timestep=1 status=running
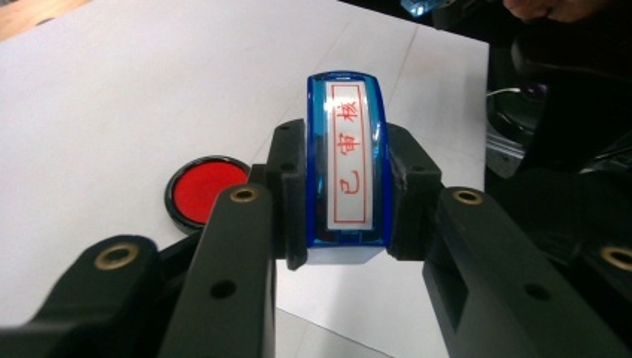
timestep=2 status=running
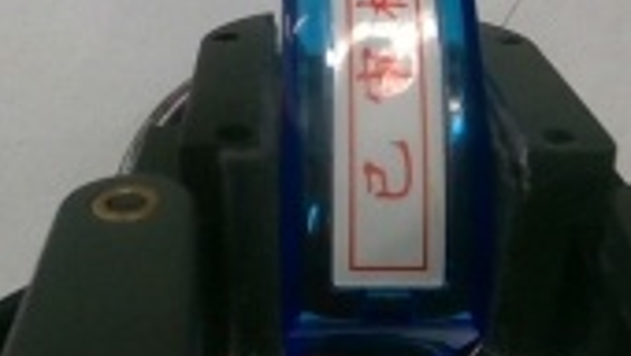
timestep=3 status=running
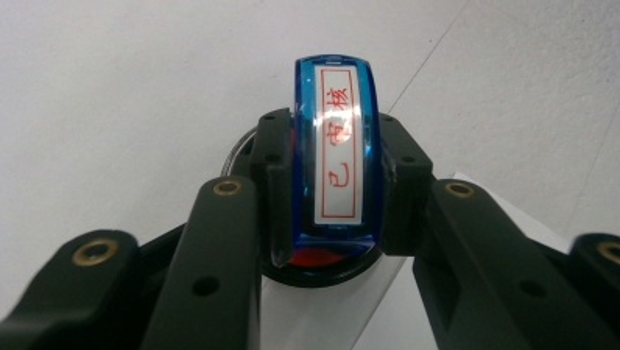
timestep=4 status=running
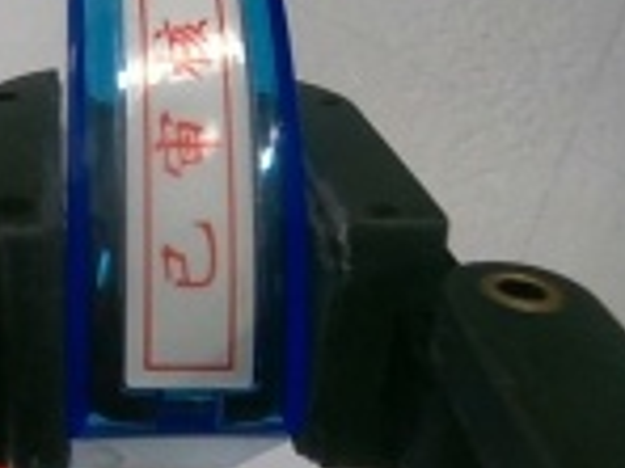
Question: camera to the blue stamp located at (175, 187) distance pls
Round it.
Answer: Maybe 0.09 metres.

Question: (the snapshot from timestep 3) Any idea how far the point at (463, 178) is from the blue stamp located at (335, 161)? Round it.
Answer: Estimated: 0.08 metres.

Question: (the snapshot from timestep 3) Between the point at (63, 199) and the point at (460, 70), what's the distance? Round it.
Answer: I get 0.19 metres.

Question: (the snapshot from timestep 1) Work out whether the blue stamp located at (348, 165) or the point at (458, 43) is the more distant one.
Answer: That would be the point at (458, 43).

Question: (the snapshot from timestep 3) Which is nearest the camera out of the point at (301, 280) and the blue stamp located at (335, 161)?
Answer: The blue stamp located at (335, 161), it seems.

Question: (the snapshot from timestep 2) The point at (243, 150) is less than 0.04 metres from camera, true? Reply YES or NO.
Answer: NO

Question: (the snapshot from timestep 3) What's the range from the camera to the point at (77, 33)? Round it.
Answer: The camera is 0.15 metres from the point at (77, 33).

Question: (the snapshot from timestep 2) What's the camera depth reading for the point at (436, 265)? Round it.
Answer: Roughly 0.09 metres from the viewpoint.

